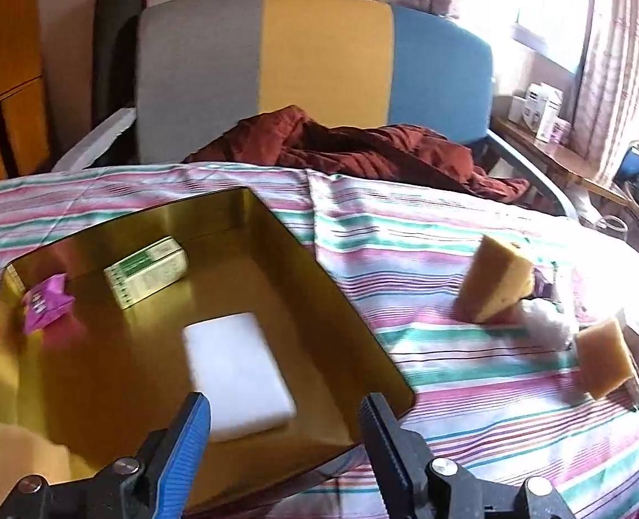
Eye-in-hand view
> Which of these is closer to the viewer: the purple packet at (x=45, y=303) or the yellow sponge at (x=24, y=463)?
Of the purple packet at (x=45, y=303) and the yellow sponge at (x=24, y=463), nearest the camera position is the yellow sponge.
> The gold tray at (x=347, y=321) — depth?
The distance between the camera and the gold tray at (x=347, y=321) comes out to 24.2 cm.
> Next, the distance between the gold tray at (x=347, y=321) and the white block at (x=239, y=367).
The distance separating the gold tray at (x=347, y=321) and the white block at (x=239, y=367) is roughly 8.3 cm.
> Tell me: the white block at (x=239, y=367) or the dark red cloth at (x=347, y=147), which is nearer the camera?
Weighing the white block at (x=239, y=367) against the dark red cloth at (x=347, y=147) for camera distance, the nearer is the white block.
